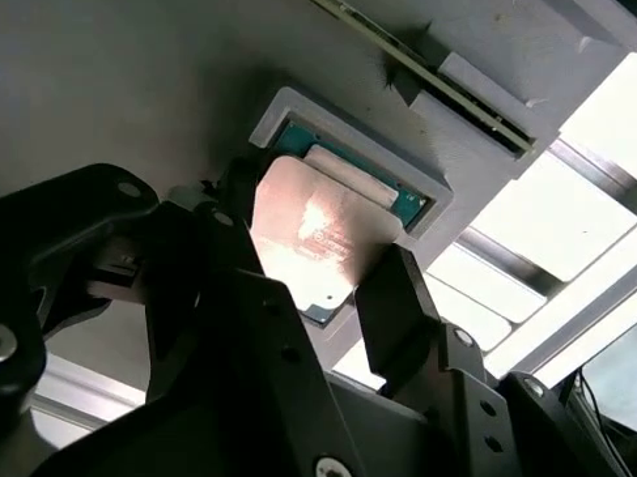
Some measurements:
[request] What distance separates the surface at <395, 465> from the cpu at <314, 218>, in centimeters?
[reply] 7.8 cm
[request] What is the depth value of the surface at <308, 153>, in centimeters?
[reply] 13.7 cm
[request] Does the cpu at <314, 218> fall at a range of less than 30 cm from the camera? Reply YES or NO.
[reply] YES
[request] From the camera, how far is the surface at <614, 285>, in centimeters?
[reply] 19.3 cm
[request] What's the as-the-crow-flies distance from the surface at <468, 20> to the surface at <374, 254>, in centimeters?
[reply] 6.5 cm
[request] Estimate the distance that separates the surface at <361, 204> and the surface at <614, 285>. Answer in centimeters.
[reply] 11.0 cm
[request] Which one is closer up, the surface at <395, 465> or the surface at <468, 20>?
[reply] the surface at <395, 465>
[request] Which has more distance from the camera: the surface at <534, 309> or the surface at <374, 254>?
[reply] the surface at <534, 309>
